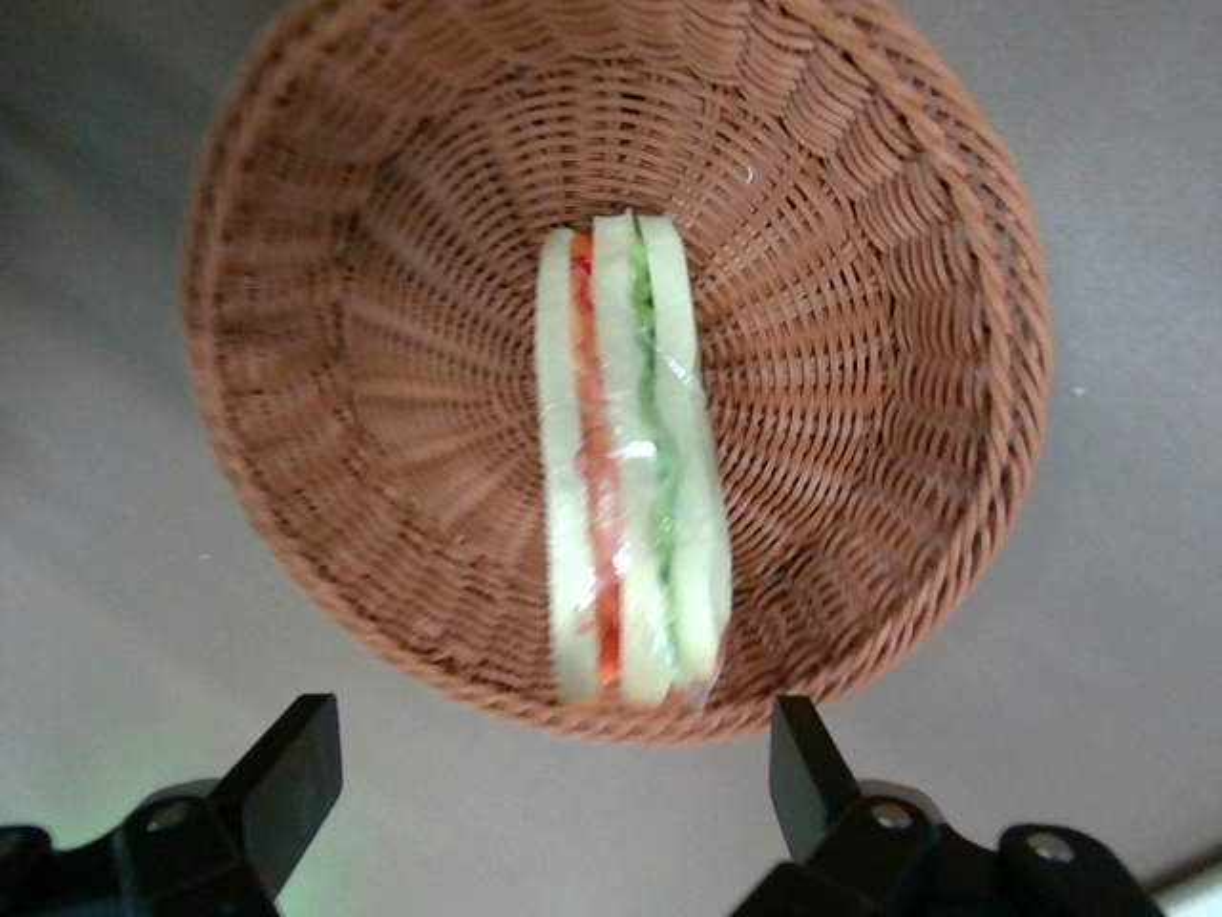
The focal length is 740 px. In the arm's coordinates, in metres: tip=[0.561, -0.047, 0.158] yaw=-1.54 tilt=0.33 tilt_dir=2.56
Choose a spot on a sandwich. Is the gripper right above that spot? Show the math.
Sandwich: at (631, 518)
Spot straight below the gripper: (604, 586)
Error right in the image ≈ 0.005 m
Error up in the image ≈ 0.015 m
Image right, in the arm's axes = (cos(yaw), sin(yaw)) = (cos(-1.54), sin(-1.54)) = (0.031, -1.000)
Image up, in the arm's axes = (-sin(yaw), cos(yaw)) = (1.000, 0.031)
Move = error right · image right + error up · image up = 0.005 · (0.031, -1.000) + 0.015 · (1.000, 0.031) = (0.015, -0.005) m
New position = tip + move = (0.561, -0.047) + (0.015, -0.005) = (0.576, -0.052) m
Distance to move = √(0.015² + (-0.005)²) = 0.016 m
Lined up (within 0.02 m)? 0.016 < 0.02, so yes
